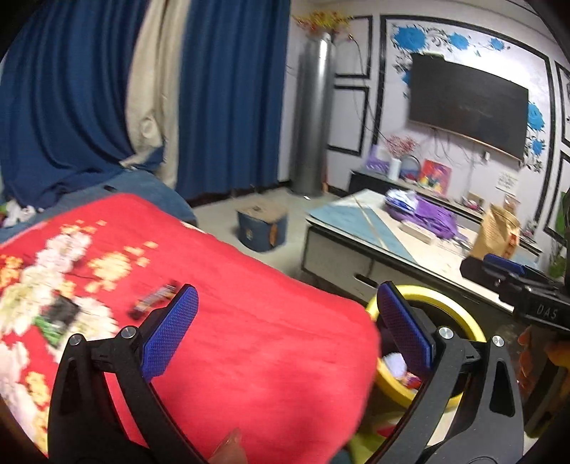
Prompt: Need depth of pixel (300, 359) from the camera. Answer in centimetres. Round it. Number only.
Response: 18

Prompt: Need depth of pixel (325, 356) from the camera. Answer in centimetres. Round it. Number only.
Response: 19

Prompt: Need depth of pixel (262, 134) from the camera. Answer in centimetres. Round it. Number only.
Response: 206

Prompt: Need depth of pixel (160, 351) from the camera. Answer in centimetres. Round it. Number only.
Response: 6

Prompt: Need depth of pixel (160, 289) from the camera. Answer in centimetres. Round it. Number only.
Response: 23

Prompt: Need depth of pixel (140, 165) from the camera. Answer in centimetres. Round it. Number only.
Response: 120

